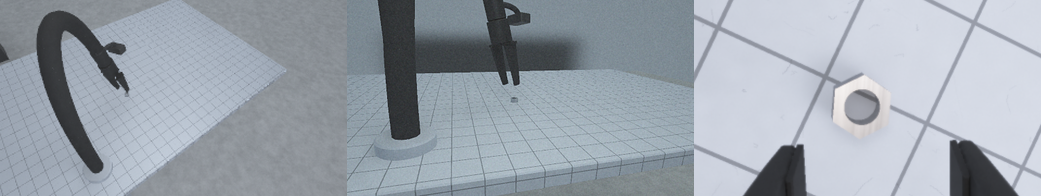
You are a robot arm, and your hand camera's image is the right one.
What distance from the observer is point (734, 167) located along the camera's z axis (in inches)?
7.84

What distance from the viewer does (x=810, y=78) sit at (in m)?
0.198

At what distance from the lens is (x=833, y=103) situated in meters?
0.193

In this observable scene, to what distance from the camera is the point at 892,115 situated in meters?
0.203

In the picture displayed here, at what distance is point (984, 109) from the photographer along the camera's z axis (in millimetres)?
207
